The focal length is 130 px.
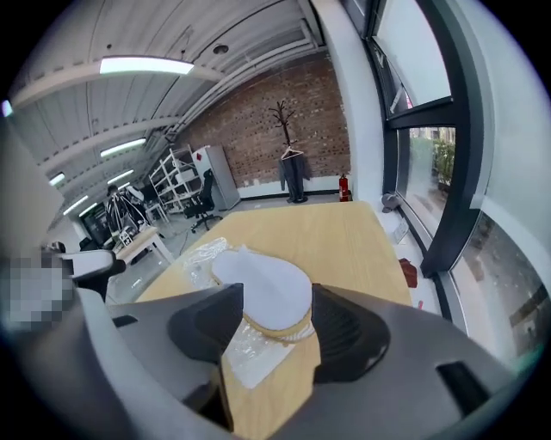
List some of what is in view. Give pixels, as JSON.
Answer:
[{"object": "slipper", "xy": [262, 288]}]

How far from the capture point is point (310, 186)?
8.042 feet

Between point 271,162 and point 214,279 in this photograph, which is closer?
point 214,279

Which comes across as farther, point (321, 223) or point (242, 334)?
point (321, 223)

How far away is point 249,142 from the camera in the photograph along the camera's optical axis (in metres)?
2.478

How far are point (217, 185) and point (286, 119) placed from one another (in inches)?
75.57

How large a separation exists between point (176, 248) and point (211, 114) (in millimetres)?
3083

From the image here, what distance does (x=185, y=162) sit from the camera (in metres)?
3.390

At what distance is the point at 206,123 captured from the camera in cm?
254.8

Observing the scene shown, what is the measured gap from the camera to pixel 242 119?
2249mm

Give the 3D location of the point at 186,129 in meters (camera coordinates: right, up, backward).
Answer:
(-2.603, 2.673, -2.836)

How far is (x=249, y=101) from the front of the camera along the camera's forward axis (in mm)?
1993

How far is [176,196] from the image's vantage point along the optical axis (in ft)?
11.940

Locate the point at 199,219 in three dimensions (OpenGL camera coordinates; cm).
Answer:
(-187.9, 5.1, -289.1)

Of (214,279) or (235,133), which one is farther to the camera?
(235,133)

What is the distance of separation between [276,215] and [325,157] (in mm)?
2135

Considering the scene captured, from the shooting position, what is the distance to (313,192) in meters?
2.482

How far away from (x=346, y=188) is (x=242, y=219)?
68.14 inches
